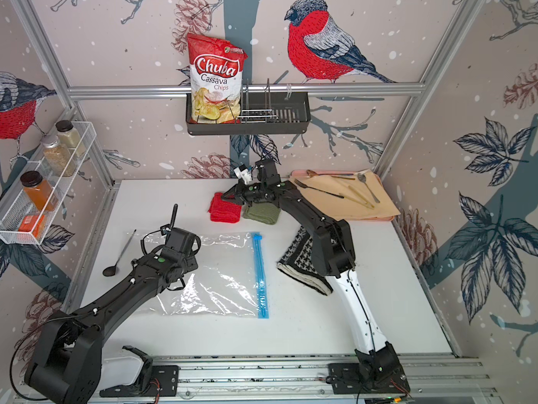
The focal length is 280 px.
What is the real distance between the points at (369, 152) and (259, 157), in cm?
47.8
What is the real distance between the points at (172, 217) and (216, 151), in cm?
56.6
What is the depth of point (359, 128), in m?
1.13
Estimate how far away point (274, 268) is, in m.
0.96
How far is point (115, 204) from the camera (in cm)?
115.3
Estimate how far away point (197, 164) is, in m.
1.23
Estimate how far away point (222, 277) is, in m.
0.89
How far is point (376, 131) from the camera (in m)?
1.13
